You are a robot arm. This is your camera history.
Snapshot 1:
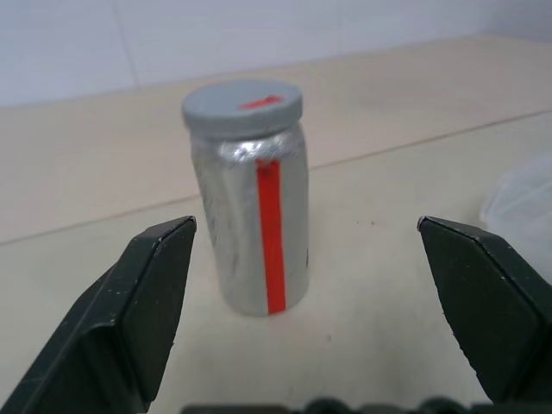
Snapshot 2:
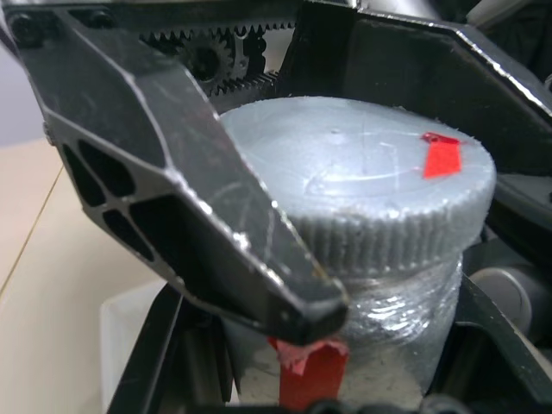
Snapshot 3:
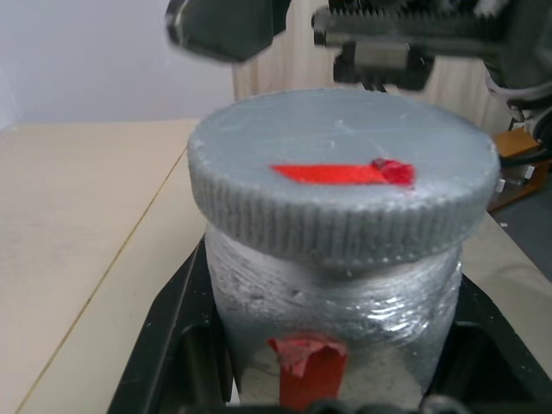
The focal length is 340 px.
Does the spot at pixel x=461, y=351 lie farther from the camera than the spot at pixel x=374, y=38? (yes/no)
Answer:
no
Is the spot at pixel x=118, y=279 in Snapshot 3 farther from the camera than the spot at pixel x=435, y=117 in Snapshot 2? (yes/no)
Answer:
yes
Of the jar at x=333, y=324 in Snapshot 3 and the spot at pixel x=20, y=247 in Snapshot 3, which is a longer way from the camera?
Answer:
the spot at pixel x=20, y=247 in Snapshot 3
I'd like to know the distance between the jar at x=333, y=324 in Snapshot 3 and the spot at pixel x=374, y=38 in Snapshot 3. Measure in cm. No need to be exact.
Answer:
8 cm
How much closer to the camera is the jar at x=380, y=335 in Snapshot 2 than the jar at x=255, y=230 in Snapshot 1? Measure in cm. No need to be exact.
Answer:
10 cm
